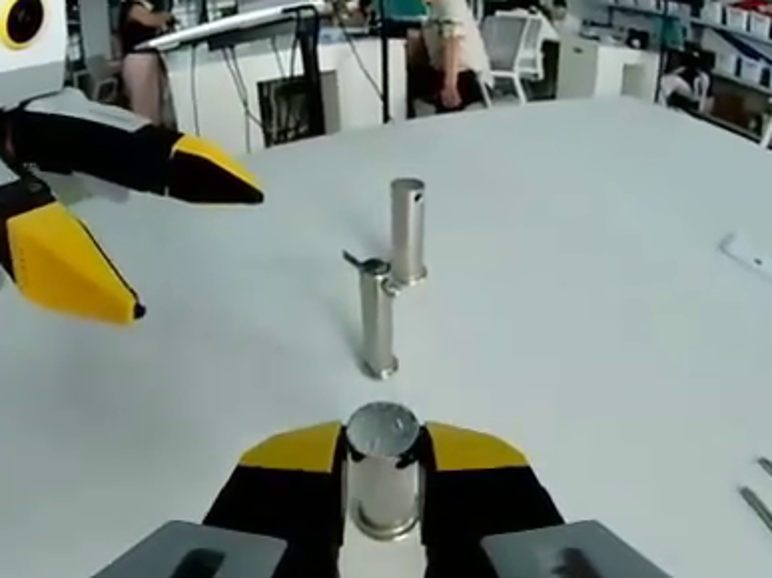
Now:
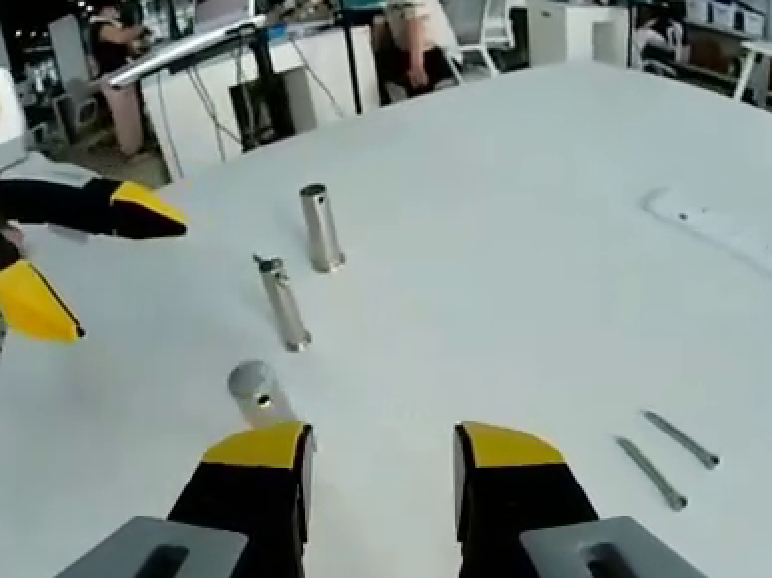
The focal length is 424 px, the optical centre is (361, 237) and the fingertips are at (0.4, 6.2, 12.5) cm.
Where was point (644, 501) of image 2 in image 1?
[762, 549]
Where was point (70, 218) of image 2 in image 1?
[110, 169]
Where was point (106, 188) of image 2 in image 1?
[165, 136]
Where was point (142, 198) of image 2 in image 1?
[211, 153]
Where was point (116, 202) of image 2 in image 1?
[179, 153]
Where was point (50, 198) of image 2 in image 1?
[90, 139]
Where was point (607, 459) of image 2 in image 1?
[727, 507]
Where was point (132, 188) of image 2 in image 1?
[197, 141]
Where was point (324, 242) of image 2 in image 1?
[409, 249]
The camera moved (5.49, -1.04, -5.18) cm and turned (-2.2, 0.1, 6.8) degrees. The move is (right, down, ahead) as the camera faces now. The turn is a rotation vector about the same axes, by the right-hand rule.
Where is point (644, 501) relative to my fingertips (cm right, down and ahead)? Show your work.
Same point in image 1: (762, 549)
Lens distortion: too large to triangulate
Depth by eye ≈ 13.1 cm
Right of the camera ≈ 12.8 cm
Down from the camera ≈ 12.0 cm
From the fingertips = (right, down, depth) − fingertips = (12.8, 12.0, 13.1) − (0.4, 6.2, 12.5) = (12.4, 5.8, 0.6) cm
Would the fingertips close on that exact spot? no
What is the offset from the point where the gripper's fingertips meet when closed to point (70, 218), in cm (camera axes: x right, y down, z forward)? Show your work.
Same point in image 1: (110, 169)
Lens distortion: noticeable, but triangulation still works here
With the camera's turn undone = (110, 169) rotated by (2.2, -0.1, -6.8) degrees = (100, 183)
Shift in y = 183 − 218 = -35 px
Pixels from centre = 183 − 237 = -54 px
Depth = (focal length × move down − pixels from centre × move ahead) / shift = (424 × (-1.04) − (-54) × (-5.18)) / (-35) = (-440.96 − 279.72) / (-35) = -720.68 / (-35) = 20.6 cm
Right of the camera ≈ -17.1 cm
Down from the camera ≈ -1.1 cm
From the fingertips = (right, down, depth) − fingertips = (-17.1, -1.1, 20.6) − (0.4, 6.2, 12.5) = (-17.5, -7.3, 8.1) cm
Would the fingertips close on that exact spot? no
